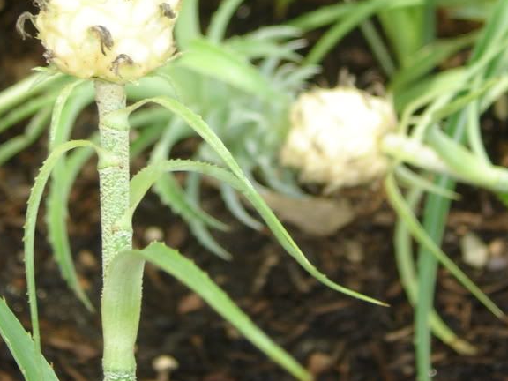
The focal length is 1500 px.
### What is the Euclidean distance between the long narrow leaf at pixel (250, 192) and the baby pineapple fruit at pixel (105, 5)? Answer in meters.
0.080

### Between the surface at (76, 61) and the surface at (92, 47), what's the distance? Answer in meters.
0.008

### Estimate the distance between the camera and the baby pineapple fruit at pixel (105, 5). Answer in meters.
0.505

### In this picture, how far from the camera is the surface at (143, 43)? Answer in meters.
0.512

### Length of the straight line joining the surface at (143, 43) and the surface at (110, 114)? Answer in meters.
0.038

### I'd like the distance from the camera to the long narrow leaf at pixel (250, 192). Answer in meters.
0.508

### I want to know how far the surface at (76, 61) is from the camera. Answer in meters.
0.511

